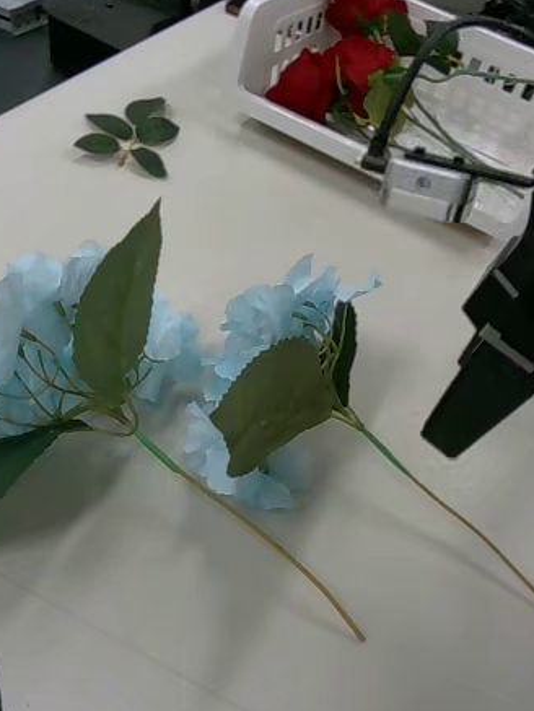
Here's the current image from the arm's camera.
Question: dist the red flowers at column 341, row 54 to the spot at pixel column 344, row 231? Measure in inches. No need to be exact. (Use "N/A" if it's out of view.)
Answer: About 9 inches.

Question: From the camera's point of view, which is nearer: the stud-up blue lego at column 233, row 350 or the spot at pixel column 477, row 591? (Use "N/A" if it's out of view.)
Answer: N/A

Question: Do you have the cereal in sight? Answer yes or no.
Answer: No.

Question: Determine the distance from the spot at pixel column 292, row 114 to the spot at pixel column 41, row 106. Measure in inches. No need to be exact.
Answer: About 10 inches.

